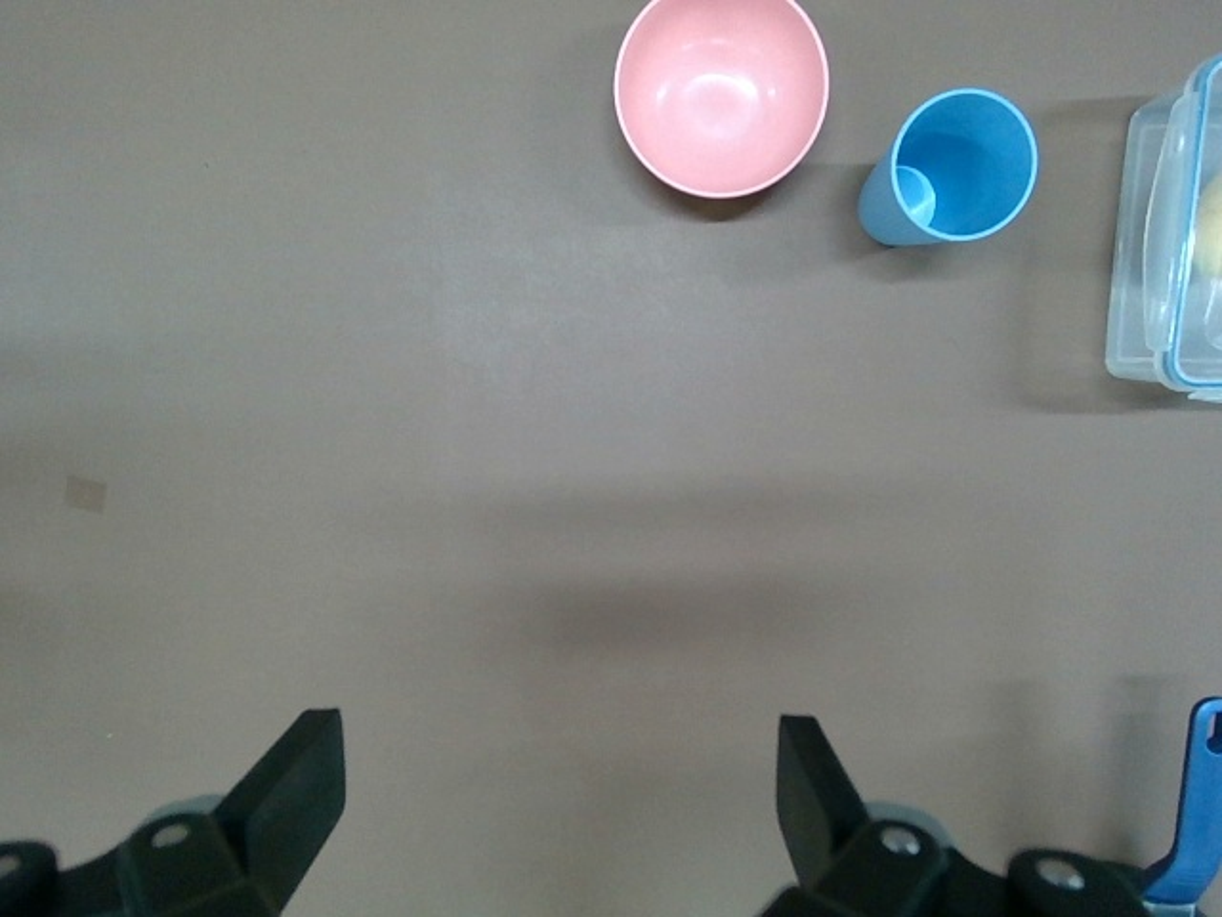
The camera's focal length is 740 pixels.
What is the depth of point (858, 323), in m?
0.530
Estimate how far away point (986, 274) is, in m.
0.524
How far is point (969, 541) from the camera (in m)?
0.548
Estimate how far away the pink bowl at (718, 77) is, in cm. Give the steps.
Physical size ~ 13.6 cm
Opposite edges: (615, 99), (827, 99)
Size in the image = 827 - 615 = 212 px
Depth = focal length * physical size / size in the image = 740 * 13.6 / 212 = 47.5 cm
